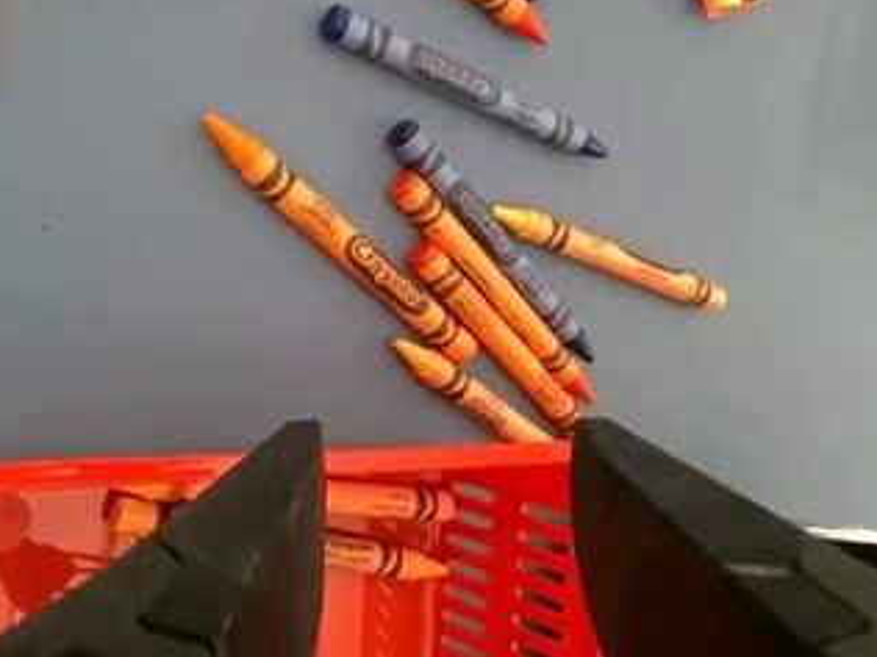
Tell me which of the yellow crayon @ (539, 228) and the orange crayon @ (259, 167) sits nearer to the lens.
the orange crayon
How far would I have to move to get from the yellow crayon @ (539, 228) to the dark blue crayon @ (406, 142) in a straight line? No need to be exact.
5 cm
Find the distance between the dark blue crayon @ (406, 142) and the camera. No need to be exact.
22 cm
